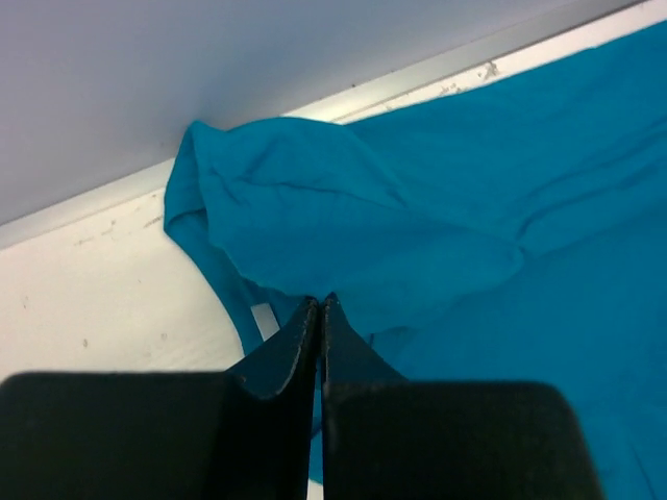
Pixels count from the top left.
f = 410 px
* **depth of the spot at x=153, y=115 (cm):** 22.1
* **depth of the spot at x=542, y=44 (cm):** 33.1
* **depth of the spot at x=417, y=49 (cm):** 29.5
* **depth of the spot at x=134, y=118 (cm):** 21.5
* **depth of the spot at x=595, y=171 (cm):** 30.5
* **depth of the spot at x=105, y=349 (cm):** 23.8
